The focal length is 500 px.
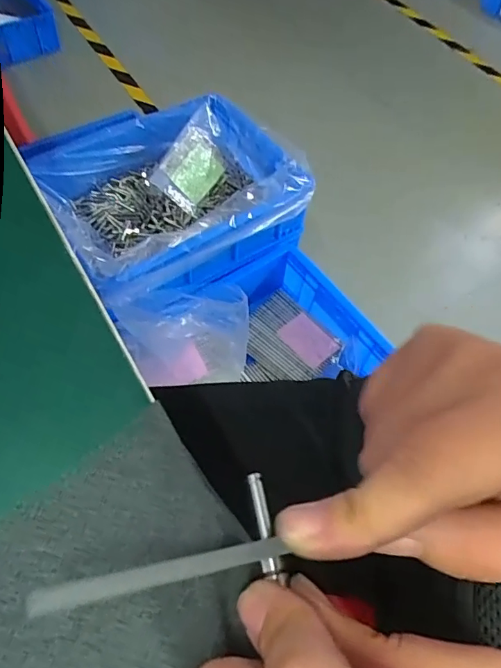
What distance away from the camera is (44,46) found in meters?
1.220

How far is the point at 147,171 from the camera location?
89.1 cm

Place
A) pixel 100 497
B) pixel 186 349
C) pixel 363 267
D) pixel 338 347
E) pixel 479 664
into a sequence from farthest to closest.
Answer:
pixel 363 267
pixel 338 347
pixel 186 349
pixel 100 497
pixel 479 664

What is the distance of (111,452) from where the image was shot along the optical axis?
0.152 meters

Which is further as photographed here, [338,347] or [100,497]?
[338,347]

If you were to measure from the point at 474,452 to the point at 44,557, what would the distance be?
11.8 cm

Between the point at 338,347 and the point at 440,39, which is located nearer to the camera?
the point at 338,347

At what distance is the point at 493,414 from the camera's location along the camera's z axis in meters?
0.131

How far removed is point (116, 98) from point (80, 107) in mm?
100

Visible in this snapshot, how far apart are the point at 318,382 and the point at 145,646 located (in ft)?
1.075

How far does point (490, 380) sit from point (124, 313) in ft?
1.962

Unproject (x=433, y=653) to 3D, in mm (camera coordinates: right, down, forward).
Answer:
(42, 74, 117)

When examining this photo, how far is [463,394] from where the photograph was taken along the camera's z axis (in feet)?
0.463

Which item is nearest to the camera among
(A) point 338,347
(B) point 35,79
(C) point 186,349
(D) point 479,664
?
(D) point 479,664

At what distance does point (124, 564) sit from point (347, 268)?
1.507 meters

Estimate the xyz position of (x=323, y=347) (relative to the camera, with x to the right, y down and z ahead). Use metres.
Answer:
(0.123, 0.023, 0.853)

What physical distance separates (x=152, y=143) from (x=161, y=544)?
81.5 centimetres

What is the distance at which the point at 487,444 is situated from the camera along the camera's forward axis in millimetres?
129

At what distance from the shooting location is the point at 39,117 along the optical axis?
130.5 cm

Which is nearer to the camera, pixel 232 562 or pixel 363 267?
pixel 232 562

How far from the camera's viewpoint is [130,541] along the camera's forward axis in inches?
5.52

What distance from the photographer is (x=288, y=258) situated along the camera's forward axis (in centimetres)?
87.0

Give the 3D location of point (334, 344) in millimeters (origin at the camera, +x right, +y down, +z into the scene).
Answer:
(141, 18, 851)
